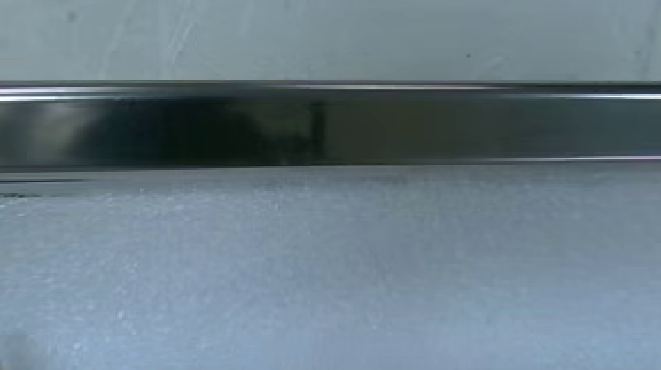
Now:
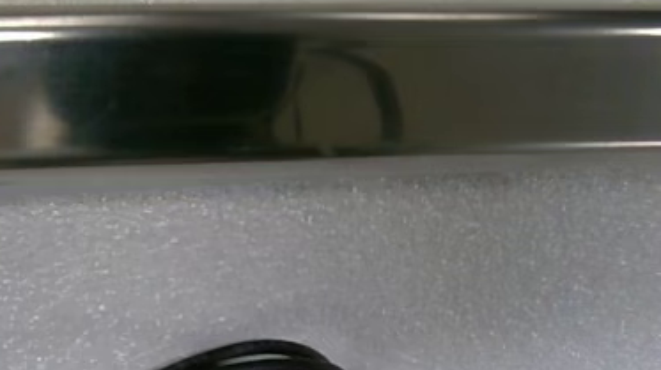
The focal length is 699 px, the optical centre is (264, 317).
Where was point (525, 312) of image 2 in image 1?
[427, 273]
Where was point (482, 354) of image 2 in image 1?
[398, 303]
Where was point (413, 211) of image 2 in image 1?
[347, 201]
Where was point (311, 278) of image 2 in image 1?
[277, 247]
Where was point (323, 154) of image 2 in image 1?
[282, 163]
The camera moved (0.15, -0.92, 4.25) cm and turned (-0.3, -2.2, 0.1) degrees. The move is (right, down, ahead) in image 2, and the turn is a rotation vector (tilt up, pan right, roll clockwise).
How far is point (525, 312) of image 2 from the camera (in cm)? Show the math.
Same point in image 1: (427, 273)
Lens distortion: small
With the camera's turn undone = (427, 273) rotated by (0.3, 2.2, -0.1) degrees = (456, 269)
Shift in x = 456 - 525 = -69 px
Pixels from centre = 456 - 264 = 192 px
Depth = (focal length * move right - pixels from centre * move ahead) / shift = (699 * 0.15 - 192 * 4.25) / (-69) = (104.85 - 816) / (-69) = -711.15 / (-69) = 10.3 cm
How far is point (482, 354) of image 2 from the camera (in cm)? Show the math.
Same point in image 1: (398, 303)
Lens distortion: small
With the camera's turn undone = (398, 303) rotated by (0.3, 2.2, -0.1) degrees = (426, 299)
Shift in x = 426 - 482 = -56 px
Pixels from centre = 426 - 264 = 162 px
Depth = (focal length * move right - pixels from centre * move ahead) / shift = (699 * 0.15 - 162 * 4.25) / (-56) = (104.85 - 688.5) / (-56) = -583.65 / (-56) = 10.4 cm
